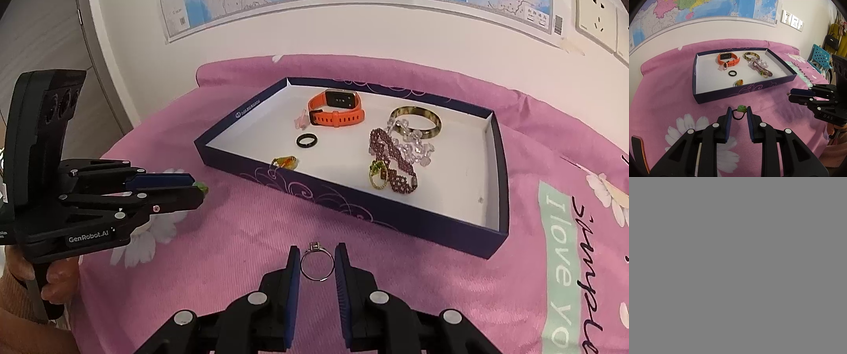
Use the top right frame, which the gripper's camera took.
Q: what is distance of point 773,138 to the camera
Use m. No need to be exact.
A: 0.06 metres
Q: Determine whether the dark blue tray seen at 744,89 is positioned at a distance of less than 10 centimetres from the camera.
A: no
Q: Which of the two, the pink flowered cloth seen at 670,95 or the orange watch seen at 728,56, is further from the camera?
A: the orange watch
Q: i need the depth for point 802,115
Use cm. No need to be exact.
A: 16 centimetres
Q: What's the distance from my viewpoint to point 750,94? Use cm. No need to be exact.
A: 19 centimetres
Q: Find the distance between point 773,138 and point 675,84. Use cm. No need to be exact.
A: 25 centimetres
